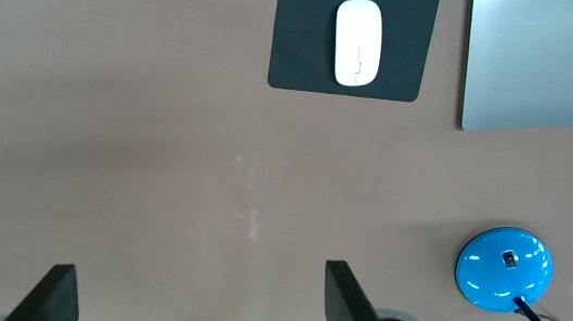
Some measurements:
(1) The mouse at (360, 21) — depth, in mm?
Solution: ~528 mm
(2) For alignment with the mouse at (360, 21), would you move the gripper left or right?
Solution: Right
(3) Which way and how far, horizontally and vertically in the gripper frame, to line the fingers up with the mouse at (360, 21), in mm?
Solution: 174 mm to the right / 144 mm up
